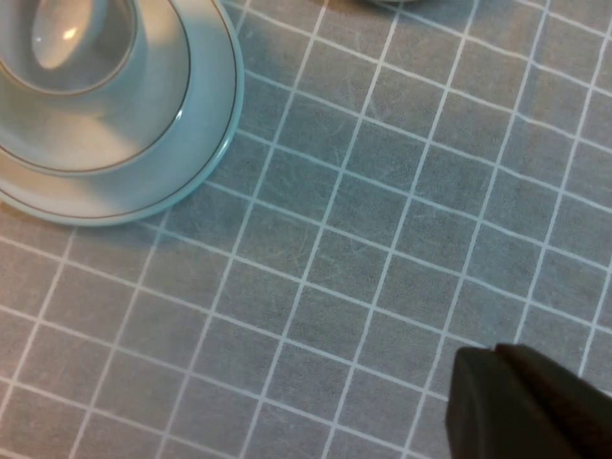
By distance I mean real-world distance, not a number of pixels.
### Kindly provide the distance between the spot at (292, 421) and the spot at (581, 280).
21.6 centimetres

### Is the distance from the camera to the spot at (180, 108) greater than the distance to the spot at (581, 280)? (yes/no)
No

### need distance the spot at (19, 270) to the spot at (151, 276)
7.9 centimetres

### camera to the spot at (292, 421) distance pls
36.1 centimetres

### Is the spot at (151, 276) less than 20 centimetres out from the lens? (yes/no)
No

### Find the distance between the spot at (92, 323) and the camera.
35.1 centimetres

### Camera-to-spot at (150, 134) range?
32.6 centimetres

